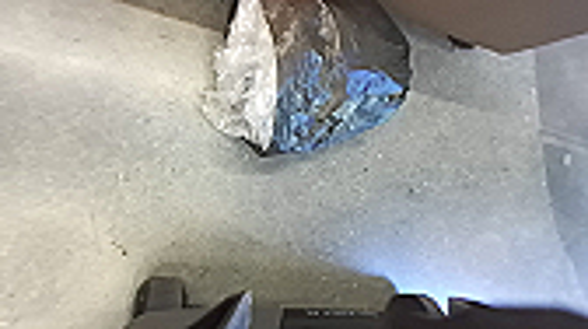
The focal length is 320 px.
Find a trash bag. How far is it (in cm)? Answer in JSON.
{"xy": [313, 64], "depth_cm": 49.3}
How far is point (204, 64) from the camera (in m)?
0.63
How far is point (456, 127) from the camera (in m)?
0.94
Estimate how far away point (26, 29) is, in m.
0.52
